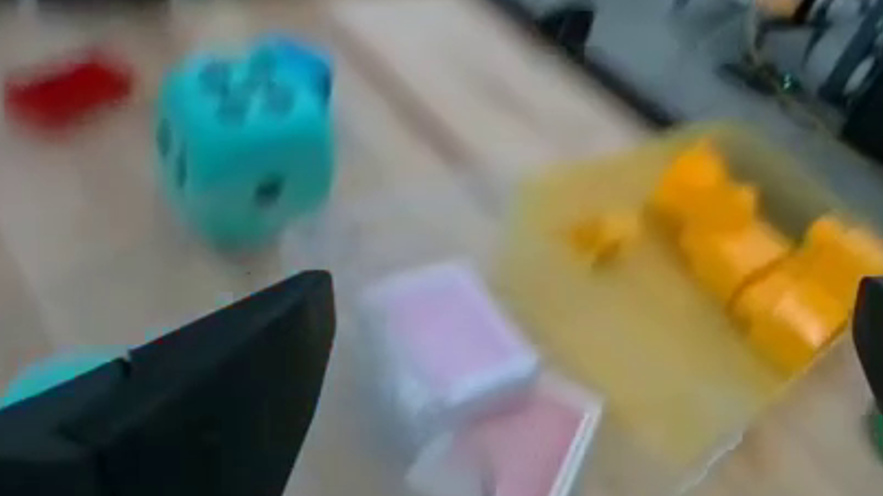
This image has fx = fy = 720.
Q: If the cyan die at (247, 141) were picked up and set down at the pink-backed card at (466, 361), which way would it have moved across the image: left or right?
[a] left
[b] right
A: b
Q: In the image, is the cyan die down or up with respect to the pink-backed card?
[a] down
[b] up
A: b
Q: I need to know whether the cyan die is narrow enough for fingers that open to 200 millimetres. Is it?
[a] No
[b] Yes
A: b
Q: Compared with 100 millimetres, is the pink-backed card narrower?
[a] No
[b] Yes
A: b
